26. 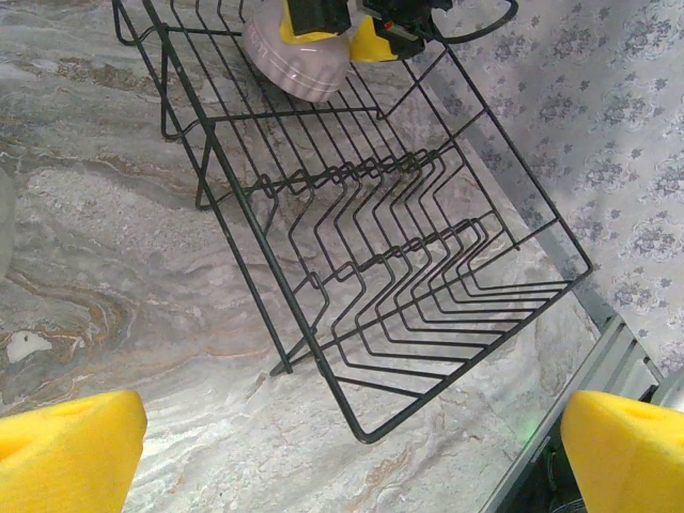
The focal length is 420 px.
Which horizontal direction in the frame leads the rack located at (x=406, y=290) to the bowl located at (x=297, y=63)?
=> Left.
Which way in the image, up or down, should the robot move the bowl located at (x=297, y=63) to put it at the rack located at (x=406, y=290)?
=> Down.
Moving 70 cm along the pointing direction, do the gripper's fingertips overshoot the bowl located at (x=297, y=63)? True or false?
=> True.
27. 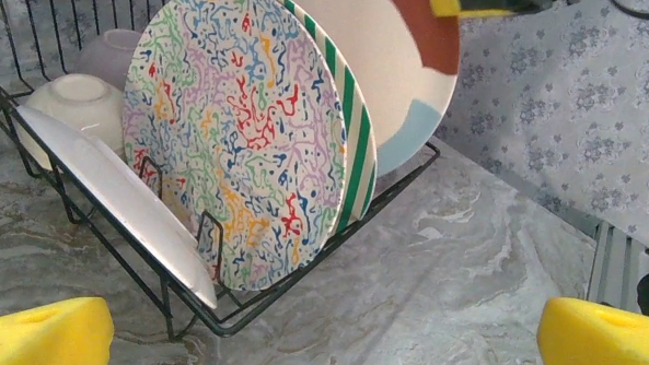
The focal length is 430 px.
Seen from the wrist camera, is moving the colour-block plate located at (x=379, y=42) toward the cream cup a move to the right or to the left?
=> Left.
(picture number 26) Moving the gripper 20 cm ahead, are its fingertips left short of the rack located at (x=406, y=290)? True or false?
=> True.
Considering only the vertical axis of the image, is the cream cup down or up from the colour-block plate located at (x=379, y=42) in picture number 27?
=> Down.
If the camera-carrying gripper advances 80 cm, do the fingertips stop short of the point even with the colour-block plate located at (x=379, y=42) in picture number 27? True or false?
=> False.
